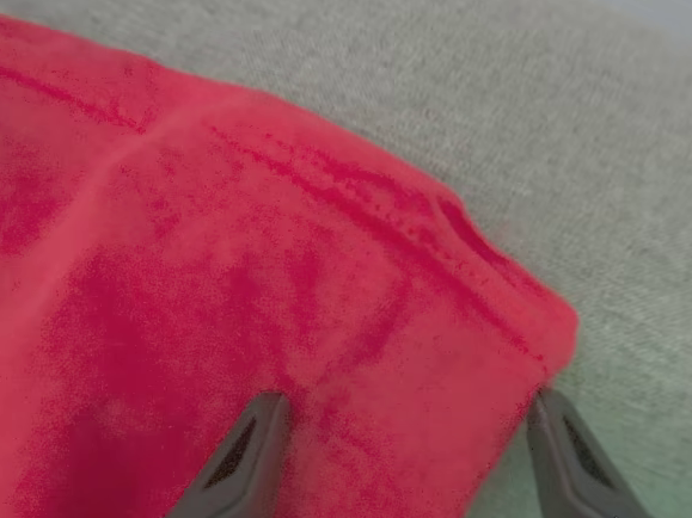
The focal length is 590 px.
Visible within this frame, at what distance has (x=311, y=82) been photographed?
162 millimetres

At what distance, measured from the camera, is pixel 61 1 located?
180 millimetres

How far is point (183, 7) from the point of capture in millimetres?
174

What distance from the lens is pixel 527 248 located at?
0.146m

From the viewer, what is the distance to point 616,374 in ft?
0.427

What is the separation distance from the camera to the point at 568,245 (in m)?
0.143
